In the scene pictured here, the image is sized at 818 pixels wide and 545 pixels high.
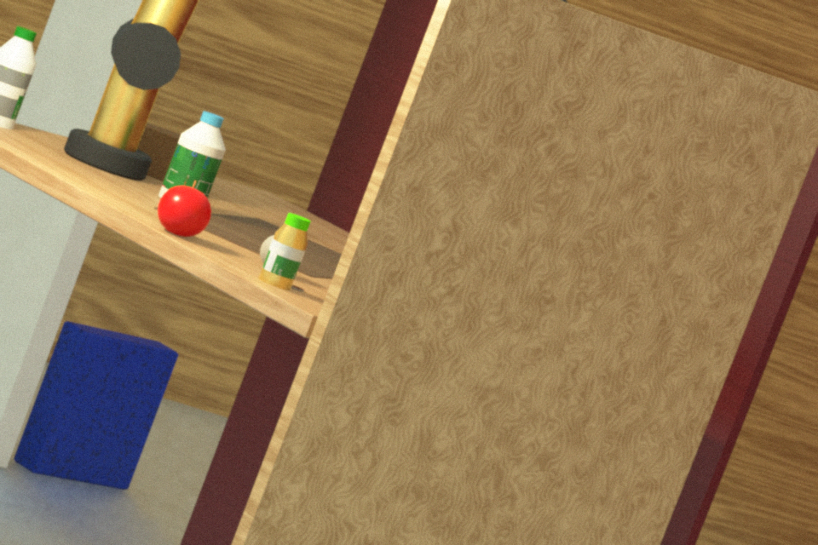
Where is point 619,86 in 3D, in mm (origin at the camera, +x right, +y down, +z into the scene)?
(265, -234, 4396)

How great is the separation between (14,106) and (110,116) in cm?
14.5

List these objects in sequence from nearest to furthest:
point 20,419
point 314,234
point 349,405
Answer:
point 349,405, point 314,234, point 20,419

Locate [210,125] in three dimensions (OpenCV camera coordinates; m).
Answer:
(-0.272, -0.202, 4.801)

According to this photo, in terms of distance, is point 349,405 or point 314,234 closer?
point 349,405

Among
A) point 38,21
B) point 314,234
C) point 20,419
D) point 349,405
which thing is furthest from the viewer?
point 38,21

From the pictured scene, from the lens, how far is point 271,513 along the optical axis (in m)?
4.252

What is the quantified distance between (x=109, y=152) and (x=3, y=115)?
0.569ft

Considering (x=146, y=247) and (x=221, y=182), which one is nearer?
(x=146, y=247)

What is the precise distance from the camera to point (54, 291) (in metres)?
6.331

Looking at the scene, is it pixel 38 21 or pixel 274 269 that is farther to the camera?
pixel 38 21

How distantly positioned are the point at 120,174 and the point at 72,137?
89mm

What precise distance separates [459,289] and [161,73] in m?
0.733

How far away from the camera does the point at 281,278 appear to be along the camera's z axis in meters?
4.366

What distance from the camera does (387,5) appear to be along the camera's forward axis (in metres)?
5.433

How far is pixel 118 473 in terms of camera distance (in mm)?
6587

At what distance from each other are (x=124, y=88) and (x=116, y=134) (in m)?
0.064

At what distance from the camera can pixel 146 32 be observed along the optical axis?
4.852 m

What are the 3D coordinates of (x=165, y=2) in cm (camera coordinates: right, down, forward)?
(-33.8, -37.5, 486.4)

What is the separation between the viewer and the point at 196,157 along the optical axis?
4787 mm

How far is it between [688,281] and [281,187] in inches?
124.58

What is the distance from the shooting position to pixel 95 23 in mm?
6366

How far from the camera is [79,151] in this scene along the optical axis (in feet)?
15.990
